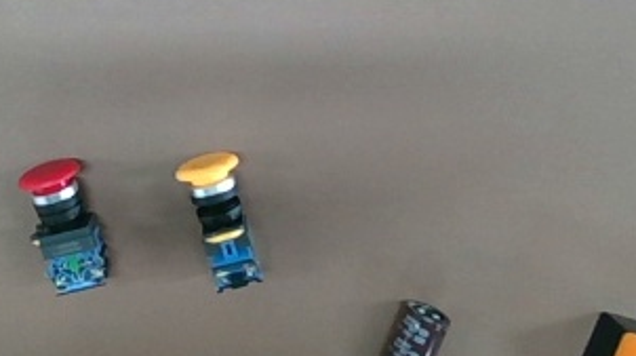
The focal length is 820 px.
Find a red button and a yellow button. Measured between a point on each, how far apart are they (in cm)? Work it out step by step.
Red button: pixel (47, 178), depth ≈ 48.9 cm
Yellow button: pixel (207, 169), depth ≈ 48.4 cm
Offset in the image plane ≈ 9.6 cm
Depth offset = 48.9 − 48.4 = 0.5 cm
Total distance = √(offset in the image plane² + depth offset²) = √(9.6² + 0.5²) = 9.6 cm
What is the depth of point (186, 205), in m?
0.517
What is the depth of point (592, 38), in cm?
49.3
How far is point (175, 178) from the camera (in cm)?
51.3
